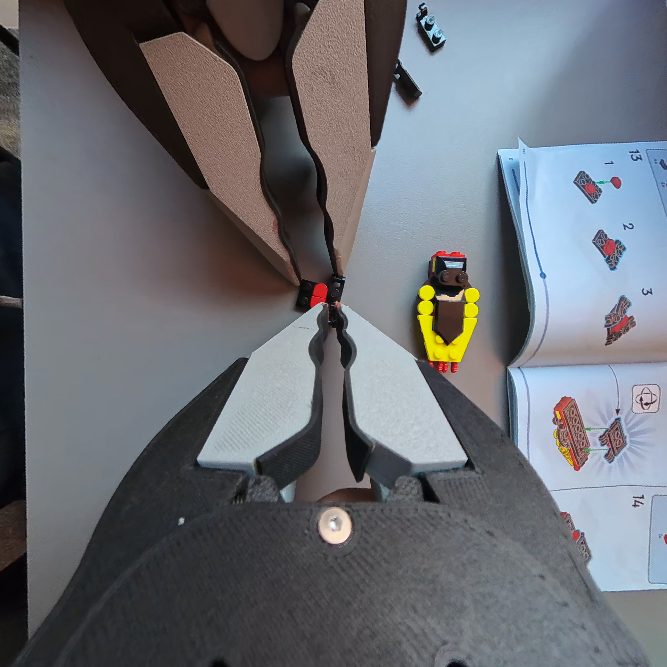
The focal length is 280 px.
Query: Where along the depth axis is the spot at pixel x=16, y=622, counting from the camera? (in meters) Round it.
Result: 0.21 m.
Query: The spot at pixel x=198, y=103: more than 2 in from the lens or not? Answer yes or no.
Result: Yes.
